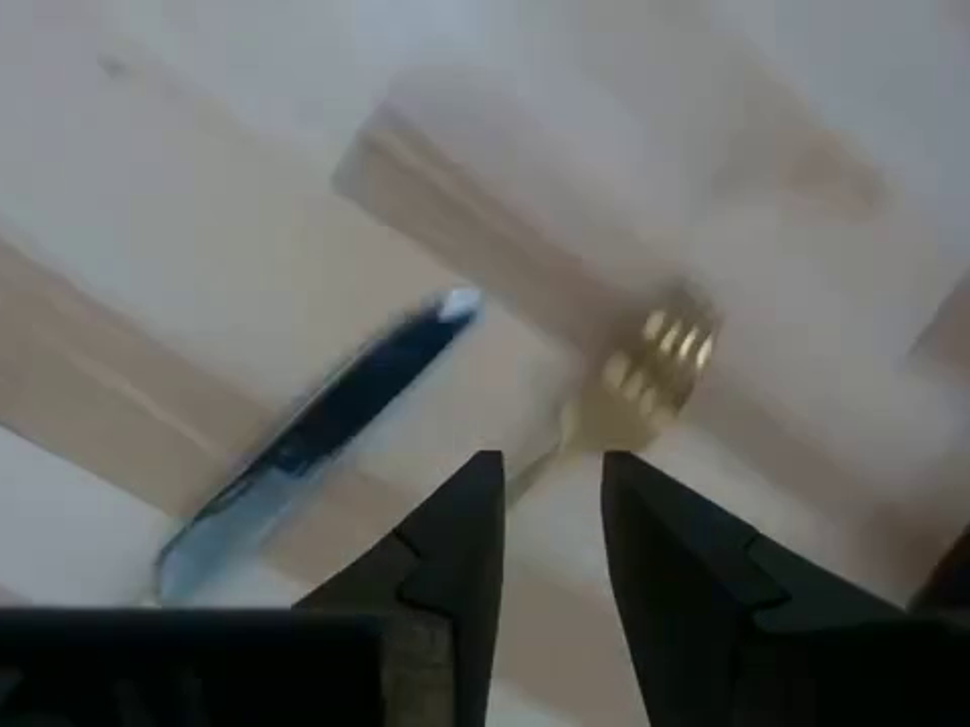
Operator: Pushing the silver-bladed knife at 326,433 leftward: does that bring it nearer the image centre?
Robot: no
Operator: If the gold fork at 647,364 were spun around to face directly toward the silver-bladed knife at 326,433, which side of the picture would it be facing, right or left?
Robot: left
